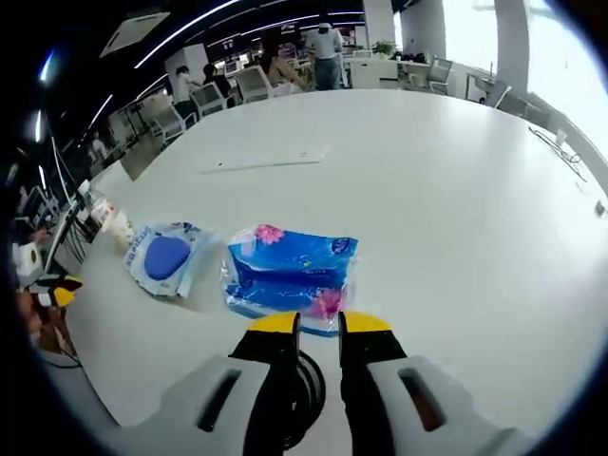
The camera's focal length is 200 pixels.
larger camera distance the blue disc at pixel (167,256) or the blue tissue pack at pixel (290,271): The blue disc.
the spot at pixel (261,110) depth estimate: 26.1 in.
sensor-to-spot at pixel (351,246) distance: 8.1 in.
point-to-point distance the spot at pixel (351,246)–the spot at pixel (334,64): 104.6 in.
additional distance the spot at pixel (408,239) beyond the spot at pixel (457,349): 3.6 in.
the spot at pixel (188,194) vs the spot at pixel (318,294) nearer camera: The spot at pixel (318,294).
